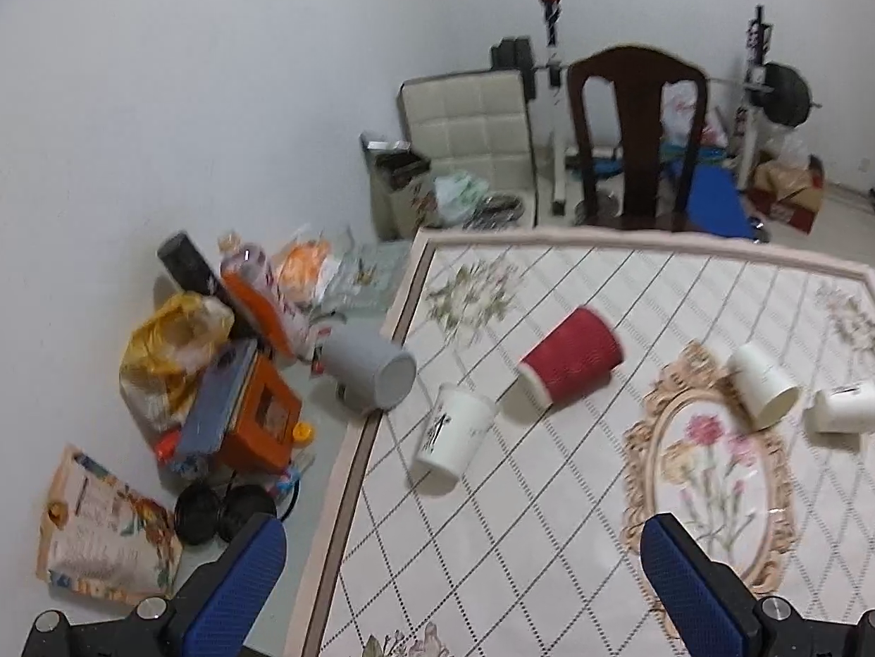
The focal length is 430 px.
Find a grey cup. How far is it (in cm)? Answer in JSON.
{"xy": [373, 371], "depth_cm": 50.4}
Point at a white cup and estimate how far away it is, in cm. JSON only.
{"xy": [768, 393], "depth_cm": 40.3}
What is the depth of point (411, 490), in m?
0.491
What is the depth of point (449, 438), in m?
0.458
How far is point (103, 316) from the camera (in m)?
0.411
